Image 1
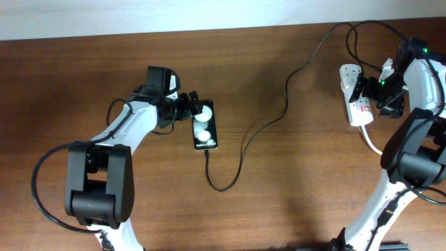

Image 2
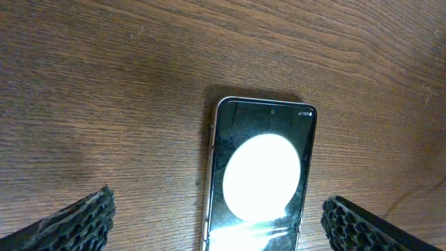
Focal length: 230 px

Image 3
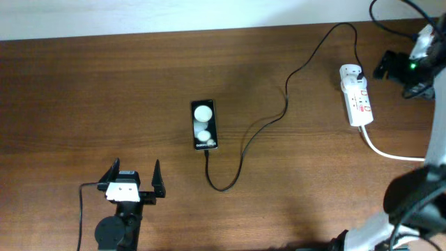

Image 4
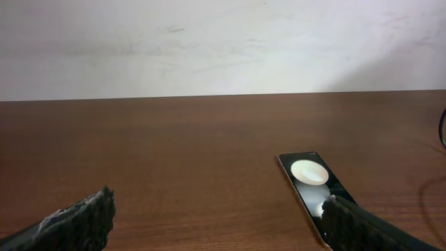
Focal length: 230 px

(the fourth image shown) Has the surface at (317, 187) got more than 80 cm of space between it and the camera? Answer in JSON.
{"result": false}

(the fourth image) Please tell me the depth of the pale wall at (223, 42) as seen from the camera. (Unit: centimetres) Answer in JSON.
{"result_cm": 55.5}

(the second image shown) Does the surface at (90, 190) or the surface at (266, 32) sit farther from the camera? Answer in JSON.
{"result": "surface at (266, 32)"}

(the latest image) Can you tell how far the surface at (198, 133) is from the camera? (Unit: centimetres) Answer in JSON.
{"result_cm": 45.1}

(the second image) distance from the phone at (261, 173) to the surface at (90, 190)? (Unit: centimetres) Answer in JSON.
{"result_cm": 9.1}

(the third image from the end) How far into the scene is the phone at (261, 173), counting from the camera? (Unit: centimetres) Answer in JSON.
{"result_cm": 13.6}

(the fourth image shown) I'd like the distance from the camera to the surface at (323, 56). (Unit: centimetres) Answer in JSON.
{"result_cm": 59.5}

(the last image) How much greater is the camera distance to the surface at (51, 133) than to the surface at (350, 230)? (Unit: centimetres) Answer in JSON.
{"result_cm": 36.7}

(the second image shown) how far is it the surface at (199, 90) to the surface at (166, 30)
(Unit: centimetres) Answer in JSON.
{"result_cm": 3.4}

